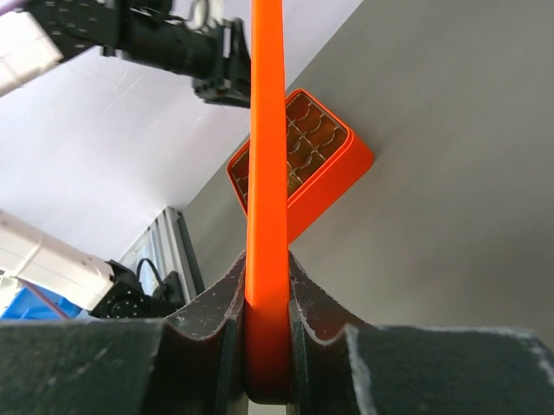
[request] What's the distance from my viewpoint to the spot at (215,202)? (Unit: centimeters)
[reply] 66.4
[request] Is the spot at (548,92) located more distant from the camera compared to the spot at (362,127)? Yes or no?
[reply] no
[request] I'd like the distance from the camera to the spot at (336,276). (Unit: centimeters)
[reply] 40.7
[request] How far from the camera would you say the spot at (76,259) is? (Unit: centimeters)
[reply] 44.9
